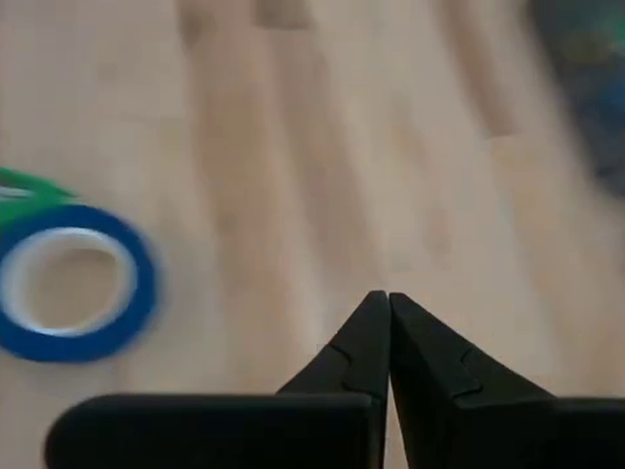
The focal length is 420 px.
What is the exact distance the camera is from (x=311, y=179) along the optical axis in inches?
9.25

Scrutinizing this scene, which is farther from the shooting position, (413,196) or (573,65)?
(573,65)

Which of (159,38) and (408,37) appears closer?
(159,38)

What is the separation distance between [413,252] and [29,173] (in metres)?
0.192

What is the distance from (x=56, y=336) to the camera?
0.534ft

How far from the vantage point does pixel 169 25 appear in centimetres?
24.9

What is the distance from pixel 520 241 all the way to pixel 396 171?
3.46 inches

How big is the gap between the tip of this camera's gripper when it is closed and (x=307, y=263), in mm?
113

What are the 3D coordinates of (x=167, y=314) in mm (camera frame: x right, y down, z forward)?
(-65, 36, 197)

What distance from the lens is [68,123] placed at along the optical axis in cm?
21.7

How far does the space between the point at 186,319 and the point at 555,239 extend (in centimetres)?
22.2

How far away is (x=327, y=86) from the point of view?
0.847 ft

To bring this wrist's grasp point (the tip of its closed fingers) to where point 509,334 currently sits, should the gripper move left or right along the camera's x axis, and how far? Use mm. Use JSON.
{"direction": "right", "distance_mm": 90}

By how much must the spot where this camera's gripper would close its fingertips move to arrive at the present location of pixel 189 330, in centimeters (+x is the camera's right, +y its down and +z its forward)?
(-7.5, 2.4, 8.9)

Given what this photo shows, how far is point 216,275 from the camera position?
0.207 m

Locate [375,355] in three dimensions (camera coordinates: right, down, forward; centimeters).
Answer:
(1.1, 2.0, 7.0)

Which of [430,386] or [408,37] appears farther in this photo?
[408,37]

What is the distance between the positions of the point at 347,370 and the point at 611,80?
1.001ft

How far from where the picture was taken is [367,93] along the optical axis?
263 mm

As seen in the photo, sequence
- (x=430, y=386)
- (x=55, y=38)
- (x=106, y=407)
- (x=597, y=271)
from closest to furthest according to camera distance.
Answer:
(x=106, y=407) → (x=430, y=386) → (x=55, y=38) → (x=597, y=271)

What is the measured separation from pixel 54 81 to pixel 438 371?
0.783 ft

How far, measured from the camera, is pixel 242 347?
7.80 inches

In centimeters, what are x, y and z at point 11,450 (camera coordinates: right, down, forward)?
(-11.4, 8.2, 17.0)

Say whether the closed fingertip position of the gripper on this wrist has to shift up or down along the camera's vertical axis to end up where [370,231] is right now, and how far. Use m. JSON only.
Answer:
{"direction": "up", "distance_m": 0.021}

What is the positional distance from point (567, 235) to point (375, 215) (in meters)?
0.131

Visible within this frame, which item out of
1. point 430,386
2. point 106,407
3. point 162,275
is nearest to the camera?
point 106,407

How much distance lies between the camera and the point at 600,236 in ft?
0.870
